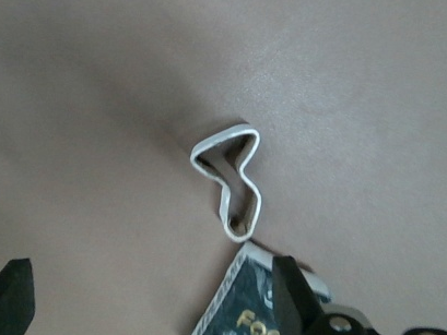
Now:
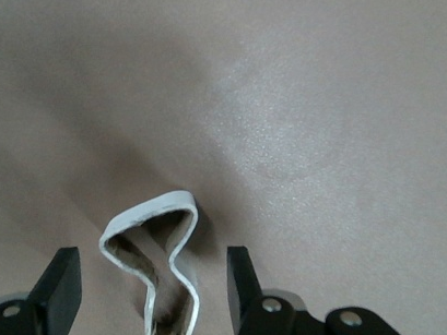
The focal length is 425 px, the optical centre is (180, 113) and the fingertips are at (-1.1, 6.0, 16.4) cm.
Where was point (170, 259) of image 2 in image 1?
[240, 169]
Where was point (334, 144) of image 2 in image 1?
[358, 87]
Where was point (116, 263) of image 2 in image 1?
[202, 172]
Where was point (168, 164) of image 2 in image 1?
[235, 104]
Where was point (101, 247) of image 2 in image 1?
[192, 161]
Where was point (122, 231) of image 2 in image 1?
[207, 150]
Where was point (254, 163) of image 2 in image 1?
[297, 102]
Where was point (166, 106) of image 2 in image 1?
[233, 62]
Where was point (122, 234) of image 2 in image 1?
[206, 153]
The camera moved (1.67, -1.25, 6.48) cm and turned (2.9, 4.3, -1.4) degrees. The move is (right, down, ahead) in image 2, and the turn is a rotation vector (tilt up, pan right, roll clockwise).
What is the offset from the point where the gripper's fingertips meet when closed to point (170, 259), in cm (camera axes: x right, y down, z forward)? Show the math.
Same point in image 1: (240, 169)
Lens distortion: small
With the camera's turn undone = (240, 169) rotated by (-2.9, -4.3, 1.4) degrees = (206, 192)
Disparity in y = 192 - 259 = -67 px
Pixels from centre = 192 - 113 = 79 px
Depth = (focal length * move down - pixels from centre * move ahead) / disparity = (425 * (-1.25) - 79 * 6.48) / (-67) = (-531.25 - 511.92) / (-67) = -1043.17 / (-67) = 15.6 cm
Right of the camera = (x - centre x) * depth / focal length = (170 - 180) * 15.6 / 425 = -0.4 cm
Down from the camera = (y - centre y) * depth / focal length = (259 - 113) * 15.6 / 425 = 5.4 cm
Offset = (right, down, depth) - fingertips = (-0.4, 5.4, 15.6) - (-1.1, 6.0, 16.4) = (0.7, -0.6, -0.8) cm
Between the fingers? yes
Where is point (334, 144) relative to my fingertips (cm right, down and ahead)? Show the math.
Same point in image 1: (358, 87)
Lens distortion: small
With the camera's turn undone = (358, 87) rotated by (-2.9, -4.3, 1.4) degrees = (322, 113)
Disparity in y = 113 - 144 = -31 px
Pixels from centre = 113 - 113 = 0 px
Depth = (focal length * move down - pixels from centre * move ahead) / disparity = (425 * (-1.25) - 0 * 6.48) / (-31) = (-531.25 - 0) / (-31) = -531.25 / (-31) = 17.1 cm
Right of the camera = (x - centre x) * depth / focal length = (334 - 180) * 17.1 / 425 = 6.2 cm
Down from the camera = (y - centre y) * depth / focal length = (144 - 113) * 17.1 / 425 = 1.2 cm
Offset = (right, down, depth) - fingertips = (6.2, 1.2, 17.1) - (-1.1, 6.0, 16.4) = (7.3, -4.8, 0.7) cm
Between the fingers? no
